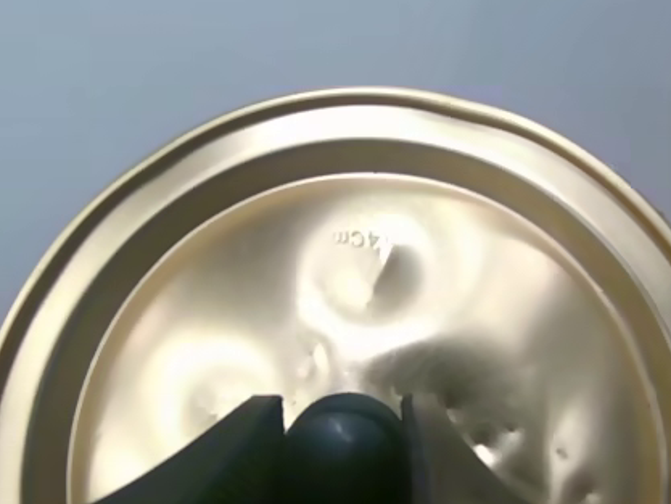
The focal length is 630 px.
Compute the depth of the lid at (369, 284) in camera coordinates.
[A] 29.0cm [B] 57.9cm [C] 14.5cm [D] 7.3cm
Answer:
C
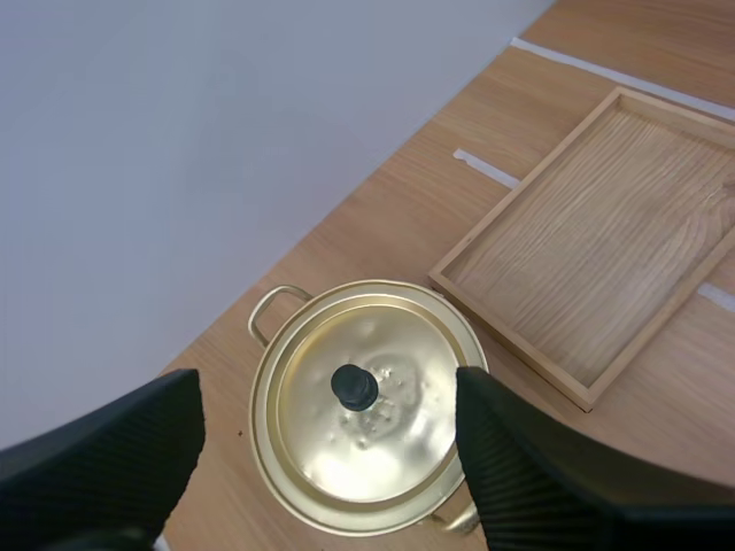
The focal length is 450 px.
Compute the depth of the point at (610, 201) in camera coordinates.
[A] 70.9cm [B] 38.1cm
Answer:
B
